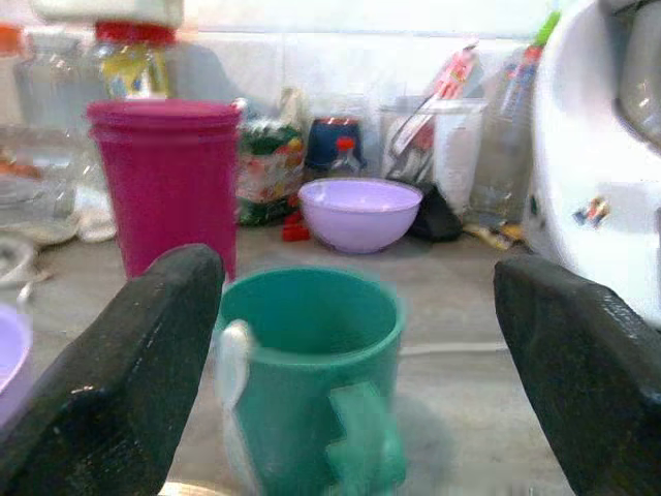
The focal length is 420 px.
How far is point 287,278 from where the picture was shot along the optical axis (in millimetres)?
215

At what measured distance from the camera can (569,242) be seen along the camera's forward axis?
13.25 inches

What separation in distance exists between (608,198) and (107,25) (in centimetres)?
60.2

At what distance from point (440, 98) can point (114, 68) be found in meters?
0.439

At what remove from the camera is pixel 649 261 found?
32.0 centimetres

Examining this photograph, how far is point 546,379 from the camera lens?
0.078 meters

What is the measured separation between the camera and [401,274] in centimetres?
42.2

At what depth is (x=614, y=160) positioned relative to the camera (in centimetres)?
35.8

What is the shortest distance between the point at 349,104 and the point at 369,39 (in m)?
0.097

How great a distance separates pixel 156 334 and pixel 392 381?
12.7cm

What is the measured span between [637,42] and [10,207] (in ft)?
2.099

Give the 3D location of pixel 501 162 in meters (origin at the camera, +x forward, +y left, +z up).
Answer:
(0.545, -0.225, 0.107)

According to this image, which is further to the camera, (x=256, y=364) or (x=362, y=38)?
(x=362, y=38)

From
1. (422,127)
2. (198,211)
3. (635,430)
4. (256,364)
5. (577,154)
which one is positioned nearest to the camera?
(635,430)

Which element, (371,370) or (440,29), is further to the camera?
(440,29)

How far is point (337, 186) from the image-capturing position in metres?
0.529

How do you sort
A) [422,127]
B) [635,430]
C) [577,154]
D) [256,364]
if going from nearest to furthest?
1. [635,430]
2. [256,364]
3. [577,154]
4. [422,127]

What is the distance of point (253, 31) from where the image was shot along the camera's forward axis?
0.610 metres

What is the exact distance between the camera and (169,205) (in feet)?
0.924

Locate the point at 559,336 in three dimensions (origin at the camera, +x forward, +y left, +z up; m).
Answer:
(0.073, -0.040, -0.016)

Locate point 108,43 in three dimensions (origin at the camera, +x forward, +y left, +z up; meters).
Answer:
(0.545, 0.290, 0.264)

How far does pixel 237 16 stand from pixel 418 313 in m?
0.514

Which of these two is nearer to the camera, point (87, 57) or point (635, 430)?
point (635, 430)
